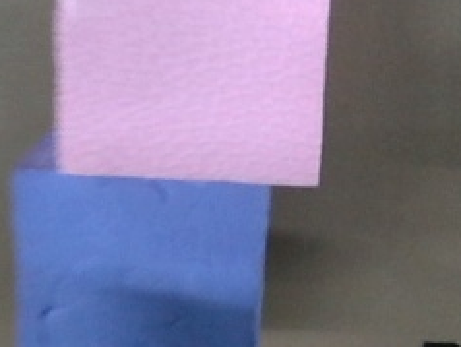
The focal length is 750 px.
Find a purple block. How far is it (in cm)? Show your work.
Location: (140, 283)
Edges: (17, 259), (264, 276)
Size in the image = sqrt((264 - 17)**2 + (276 - 259)**2) = 248 px
Physical size ~ 6.1 cm
Distance from the camera = focal length * physical size / size in the image = 750 * 6.1 / 248 = 18.4 cm
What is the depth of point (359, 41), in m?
0.223
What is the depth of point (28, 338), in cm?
18.8
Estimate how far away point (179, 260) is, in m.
0.181
